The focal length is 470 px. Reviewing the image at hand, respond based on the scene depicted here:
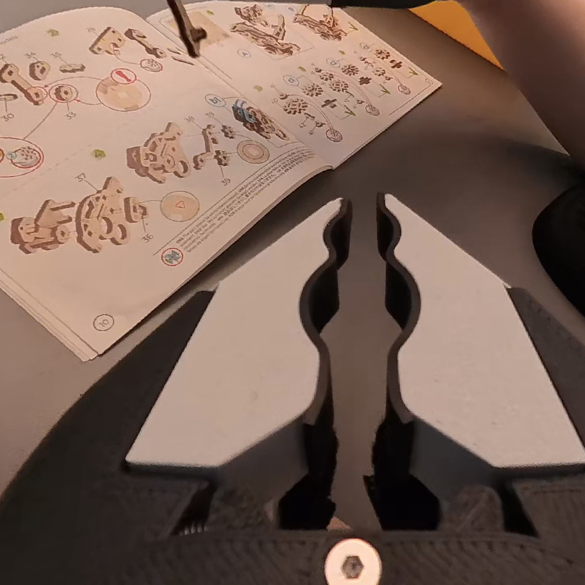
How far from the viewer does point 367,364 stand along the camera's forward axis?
19.8cm

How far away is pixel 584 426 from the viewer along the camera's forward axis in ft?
0.212

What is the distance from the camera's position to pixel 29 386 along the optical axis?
16.5 centimetres

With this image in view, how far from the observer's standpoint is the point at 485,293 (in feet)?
0.293

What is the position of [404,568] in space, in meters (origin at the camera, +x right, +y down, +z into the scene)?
(0.013, 0.029, 0.052)

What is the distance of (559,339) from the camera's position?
0.078 m

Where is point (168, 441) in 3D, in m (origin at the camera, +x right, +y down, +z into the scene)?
(-0.016, 0.021, 0.074)

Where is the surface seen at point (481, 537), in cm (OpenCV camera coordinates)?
(2.2, 2.7, 5.3)

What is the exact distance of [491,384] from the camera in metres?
0.073

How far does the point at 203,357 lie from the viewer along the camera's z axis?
86 millimetres

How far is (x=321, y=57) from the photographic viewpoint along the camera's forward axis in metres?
0.304

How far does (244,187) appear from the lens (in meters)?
0.210
